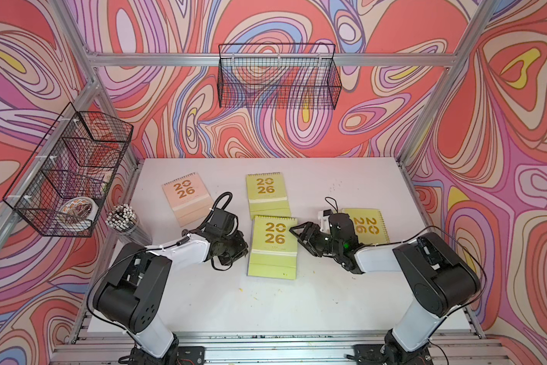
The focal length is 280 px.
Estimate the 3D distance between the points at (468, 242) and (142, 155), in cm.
126.4
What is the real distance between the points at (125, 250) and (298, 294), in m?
0.564
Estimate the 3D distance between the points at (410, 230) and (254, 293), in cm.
59.9
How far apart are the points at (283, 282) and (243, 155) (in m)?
0.590
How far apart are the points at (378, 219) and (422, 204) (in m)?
0.258
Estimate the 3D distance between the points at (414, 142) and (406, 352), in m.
0.845
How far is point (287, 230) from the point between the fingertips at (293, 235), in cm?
2.7
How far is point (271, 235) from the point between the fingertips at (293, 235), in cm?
7.6
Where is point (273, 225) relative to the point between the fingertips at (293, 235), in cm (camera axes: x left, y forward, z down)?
6.7, 2.4, -2.9
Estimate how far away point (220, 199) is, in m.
0.777
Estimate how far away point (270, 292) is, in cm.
87.0
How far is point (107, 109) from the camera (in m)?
1.033
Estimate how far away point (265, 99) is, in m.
1.052
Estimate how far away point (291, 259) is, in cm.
90.9
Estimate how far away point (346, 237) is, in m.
0.761
